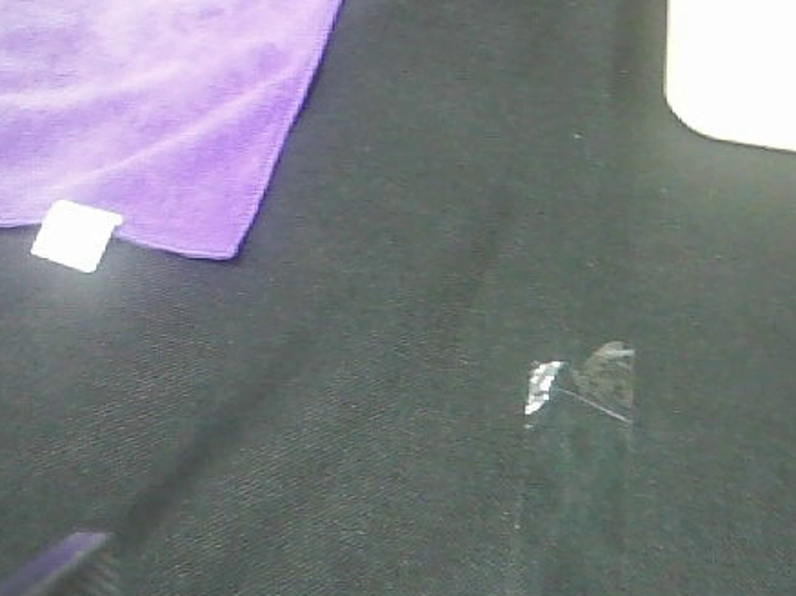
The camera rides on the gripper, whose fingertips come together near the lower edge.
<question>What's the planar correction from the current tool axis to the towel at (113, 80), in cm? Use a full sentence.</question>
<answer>Lining up the fingers on the towel at (113, 80) means moving them 16.5 cm to the left and 3.8 cm up.</answer>
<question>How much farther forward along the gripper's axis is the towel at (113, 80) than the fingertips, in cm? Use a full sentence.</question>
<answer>Measured along the approach axis, the fingertips are short of the towel at (113, 80) by 38.4 cm.</answer>
